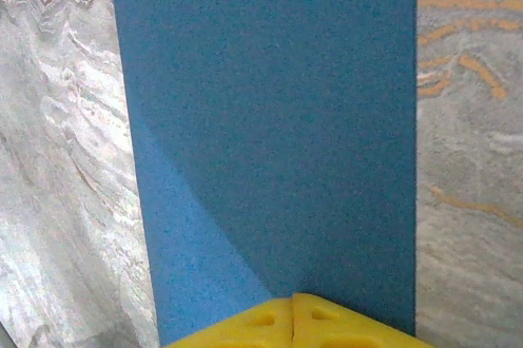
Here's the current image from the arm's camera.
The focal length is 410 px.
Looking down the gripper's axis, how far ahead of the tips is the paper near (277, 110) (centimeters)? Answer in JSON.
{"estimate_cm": 1.6}
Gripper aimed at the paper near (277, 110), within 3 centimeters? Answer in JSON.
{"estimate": false}
